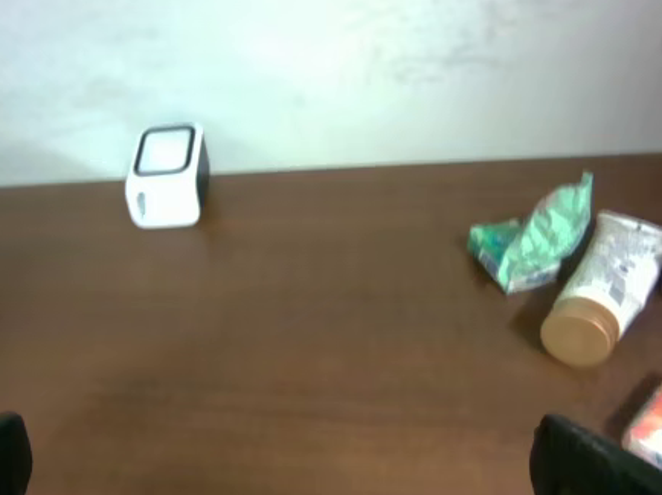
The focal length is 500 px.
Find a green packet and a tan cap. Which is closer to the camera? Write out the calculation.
Green packet: at (519, 249), depth ~ 42.7 cm
Tan cap: at (580, 328), depth ~ 36.6 cm
Comparison: 36.6 < 42.7
Closer to the camera: tan cap
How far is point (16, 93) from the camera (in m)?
0.700
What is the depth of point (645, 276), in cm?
42.0
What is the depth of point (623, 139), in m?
0.623
